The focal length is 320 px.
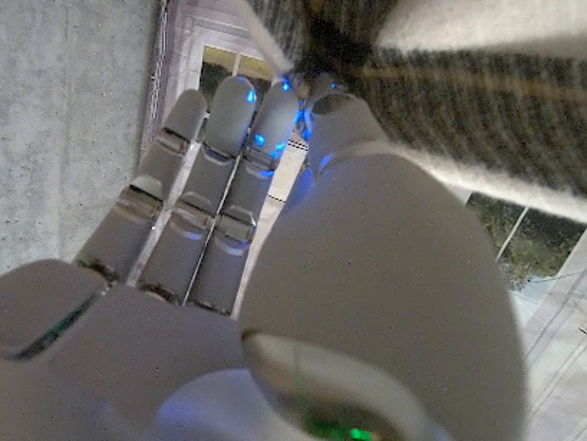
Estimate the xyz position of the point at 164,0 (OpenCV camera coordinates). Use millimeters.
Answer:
(-278, -434, 653)

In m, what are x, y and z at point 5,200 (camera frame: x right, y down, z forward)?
(-0.546, -0.037, 0.516)

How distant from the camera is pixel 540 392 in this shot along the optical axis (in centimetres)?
59.4

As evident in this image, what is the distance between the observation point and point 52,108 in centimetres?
54.8

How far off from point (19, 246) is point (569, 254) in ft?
3.170

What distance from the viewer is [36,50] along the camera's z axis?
48.9 centimetres

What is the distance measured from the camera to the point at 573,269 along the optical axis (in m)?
0.556

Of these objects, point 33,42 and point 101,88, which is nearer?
point 33,42

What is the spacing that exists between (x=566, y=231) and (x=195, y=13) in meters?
0.721

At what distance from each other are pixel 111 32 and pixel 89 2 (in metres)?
0.068

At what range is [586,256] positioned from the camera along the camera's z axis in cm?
54.9

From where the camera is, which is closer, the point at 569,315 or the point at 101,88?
the point at 569,315

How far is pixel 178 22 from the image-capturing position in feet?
2.128

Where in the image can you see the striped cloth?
(487, 91)

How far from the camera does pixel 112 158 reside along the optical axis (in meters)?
0.736

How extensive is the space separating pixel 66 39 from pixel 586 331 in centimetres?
96.4

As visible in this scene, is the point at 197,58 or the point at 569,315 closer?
the point at 569,315

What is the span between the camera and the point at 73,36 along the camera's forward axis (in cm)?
54.4
